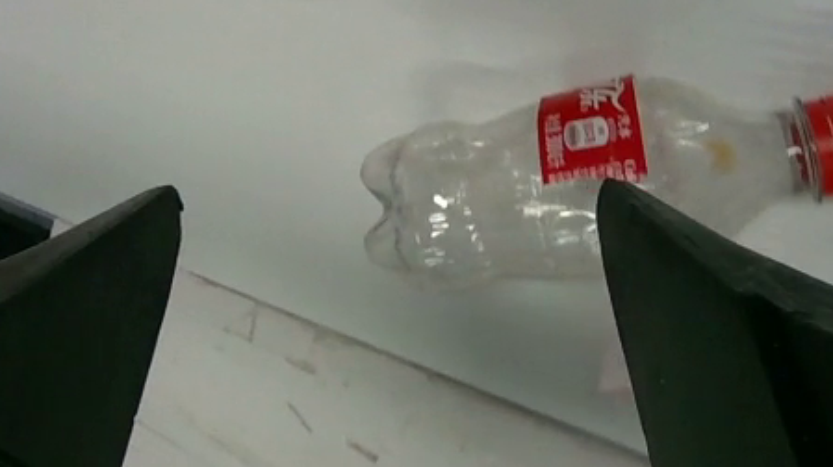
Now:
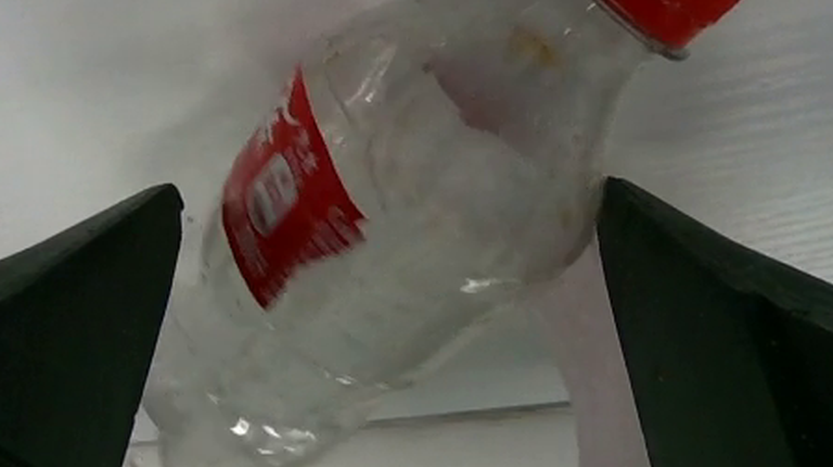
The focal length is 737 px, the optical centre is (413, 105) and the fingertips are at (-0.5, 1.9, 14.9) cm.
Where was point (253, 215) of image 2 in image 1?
[566, 135]
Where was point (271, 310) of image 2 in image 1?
[549, 185]
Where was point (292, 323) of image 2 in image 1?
[554, 200]
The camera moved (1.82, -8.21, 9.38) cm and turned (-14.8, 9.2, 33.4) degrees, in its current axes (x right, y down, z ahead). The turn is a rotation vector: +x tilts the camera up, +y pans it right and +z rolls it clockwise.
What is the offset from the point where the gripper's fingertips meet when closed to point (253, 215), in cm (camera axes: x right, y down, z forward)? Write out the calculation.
In image 1: (566, 135)
Lens distortion: small
Corrected for the turn = (566, 135) rotated by (14.8, -9.2, -33.4) degrees = (391, -104)
Shift in y = -104 − 215 = -319 px
Pixels from centre = -104 − 105 = -209 px
Depth = (focal length × move down − pixels from centre × move ahead) / shift = (737 × (-8.21) − (-209) × 9.38) / (-319) = (-6050.77 − (-1960.42)) / (-319) = -4090.35 / (-319) = 12.8 cm
Right of the camera = (x − centre x) × depth / focal length = (253 − 413) × 12.8 / 737 = -2.8 cm
Down from the camera = (y − centre y) × depth / focal length = (215 − 105) × 12.8 / 737 = 1.9 cm
From the fingertips = (right, down, depth) − fingertips = (-2.8, 1.9, 12.8) − (-0.5, 1.9, 14.9) = (-2.3, 0.0, -2.1) cm
Between the fingers? maybe
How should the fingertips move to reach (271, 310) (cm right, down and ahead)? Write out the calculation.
In image 1: (549, 185)
Lens distortion: small
Corrected for the turn = (549, 185) rotated by (14.8, -9.2, -33.4) degrees = (403, -51)
Shift in y = -51 − 310 = -361 px
Pixels from centre = -51 − 105 = -156 px
Depth = (focal length × move down − pixels from centre × move ahead) / shift = (737 × (-8.21) − (-156) × 9.38) / (-361) = (-6050.77 − (-1463.28)) / (-361) = -4587.49 / (-361) = 12.7 cm
Right of the camera = (x − centre x) × depth / focal length = (271 − 413) × 12.7 / 737 = -2.4 cm
Down from the camera = (y − centre y) × depth / focal length = (310 − 105) × 12.7 / 737 = 3.5 cm
From the fingertips = (right, down, depth) − fingertips = (-2.4, 3.5, 12.7) − (-0.5, 1.9, 14.9) = (-1.9, 1.6, -2.2) cm
Between the fingers? maybe
